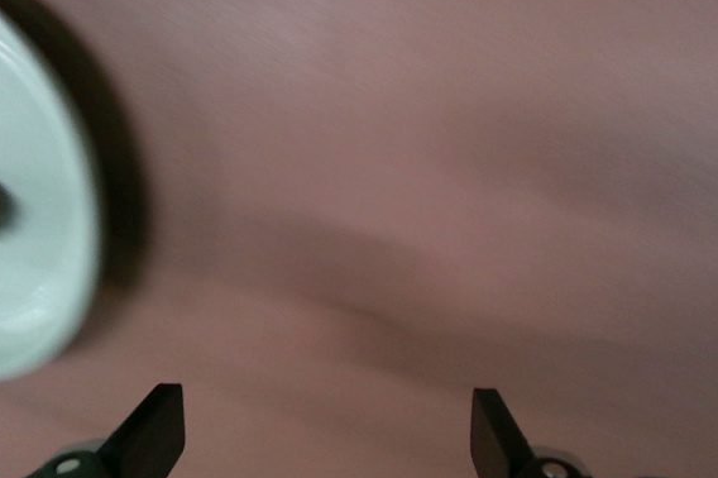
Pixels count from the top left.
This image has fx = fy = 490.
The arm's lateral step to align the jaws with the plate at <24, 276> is 0.155 metres to the left.
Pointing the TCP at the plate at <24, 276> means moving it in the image up.
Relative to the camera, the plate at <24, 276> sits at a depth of 0.239 metres.
